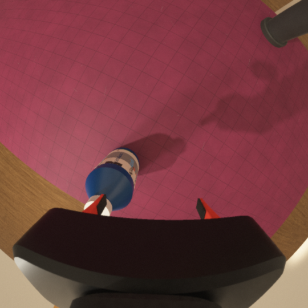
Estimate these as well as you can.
range to the surface at (x=39, y=111) (cm):
27.7
depth to the surface at (x=86, y=101) (cm):
27.7
sensor-to-bottle seen at (x=113, y=179) distance (cm):
18.2
which nearer the surface at (x=92, y=32) vs the surface at (x=1, y=177):
surface at (x=92, y=32)
spatial distance the bottle seen at (x=113, y=179) to the surface at (x=86, y=162) (cm):
16.4
